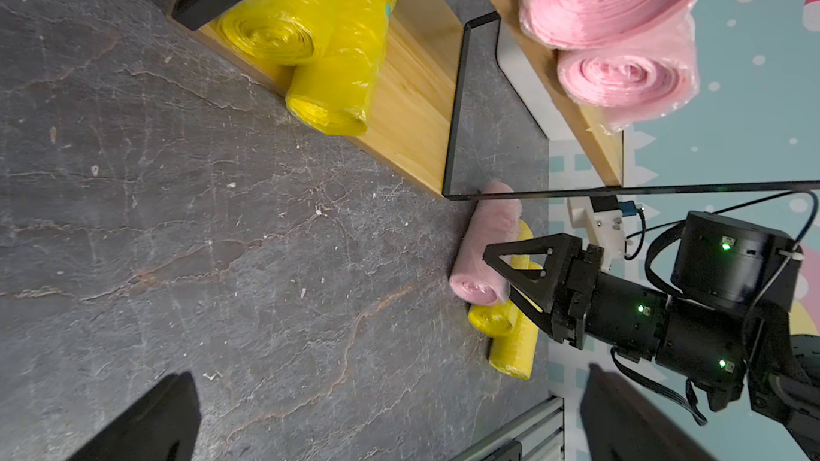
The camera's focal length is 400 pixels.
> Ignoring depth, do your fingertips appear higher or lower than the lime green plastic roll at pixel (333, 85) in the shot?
The fingertips are lower in the shot.
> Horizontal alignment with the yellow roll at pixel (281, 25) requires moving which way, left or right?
Easy: left.
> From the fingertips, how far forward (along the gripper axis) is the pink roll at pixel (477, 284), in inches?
It's 10.1 inches.
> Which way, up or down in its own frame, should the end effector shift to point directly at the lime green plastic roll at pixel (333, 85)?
Shift up.
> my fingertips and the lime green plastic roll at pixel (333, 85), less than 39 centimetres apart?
yep
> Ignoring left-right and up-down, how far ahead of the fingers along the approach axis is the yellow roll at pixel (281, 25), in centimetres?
Approx. 16.7 centimetres.
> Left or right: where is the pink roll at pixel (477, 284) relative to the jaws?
Right.
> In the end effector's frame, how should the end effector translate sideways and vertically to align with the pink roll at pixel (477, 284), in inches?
In the gripper frame, pointing the fingers straight at the pink roll at pixel (477, 284) calls for a shift of 3.8 inches right and 7.6 inches down.
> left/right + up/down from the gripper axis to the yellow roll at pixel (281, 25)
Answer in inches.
The gripper should go 2.2 inches left and 2.2 inches up.
